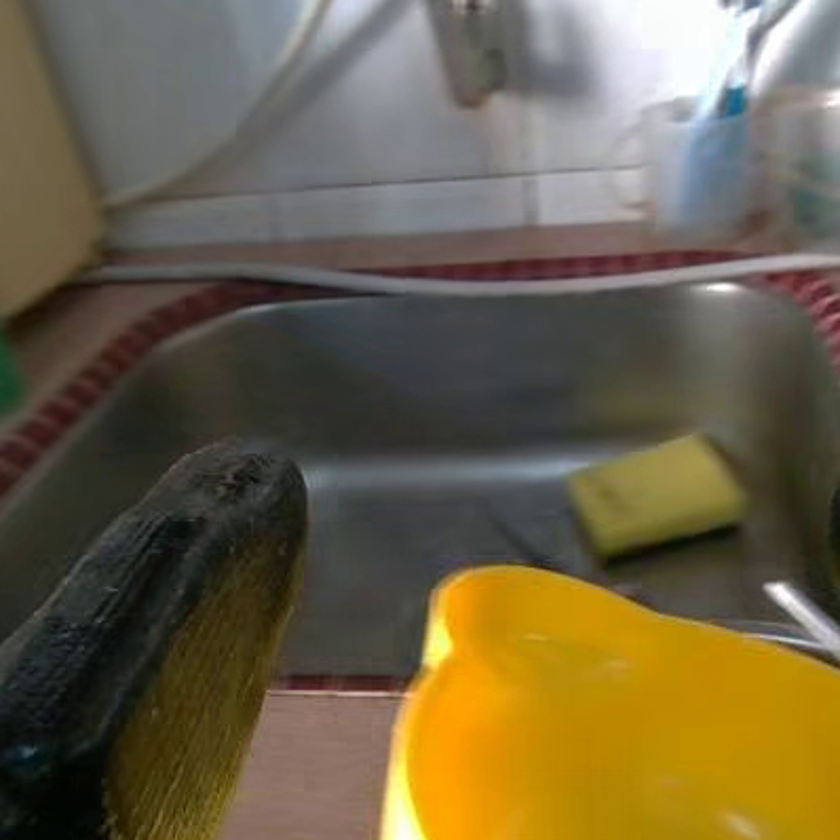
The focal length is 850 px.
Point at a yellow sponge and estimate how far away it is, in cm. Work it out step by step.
Position in the image: (667, 492)
Endpoints: (582, 521), (731, 473)
Size in the image = √((731 − 582)² + (521 − 473)²) = 157 px
Actual size ≈ 9.7 cm
Distance from the camera = focal length × actual size ÷ size in the image = 850 × 9.7 ÷ 157 = 52.5 cm
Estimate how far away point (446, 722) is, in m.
0.14
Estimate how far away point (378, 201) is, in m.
0.60
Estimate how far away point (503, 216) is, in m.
0.59
